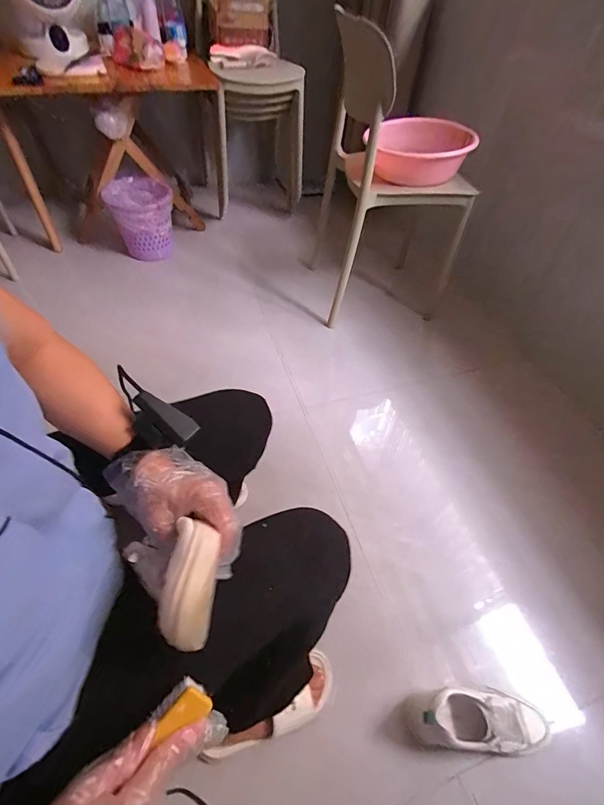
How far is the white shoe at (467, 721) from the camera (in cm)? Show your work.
Edge pixels: (403, 711), (549, 729)
True size across the view ≈ 23.7 cm
Apparent size = sqrt((549 - 403)^2 + (729 - 711)^2) = 147 px
Focal length ≈ 380 px
Depth = focal length * true size / apparent size = 380 * 23.7 / 147 = 61.3 cm
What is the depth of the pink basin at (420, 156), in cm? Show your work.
Edge pixels: (376, 144), (478, 144)
True size across the view ≈ 28.2 cm
Apparent size = 478 - 376 = 102 px
Depth = focal length * true size / apparent size = 380 * 28.2 / 102 = 105.1 cm
